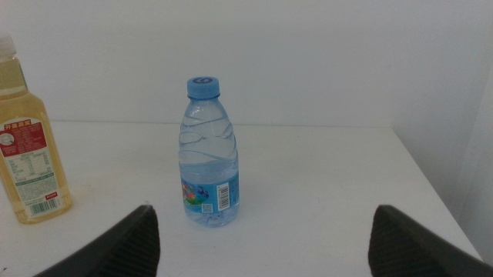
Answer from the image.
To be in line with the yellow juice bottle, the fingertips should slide 238 mm to the left.
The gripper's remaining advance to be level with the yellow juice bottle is 240 mm.
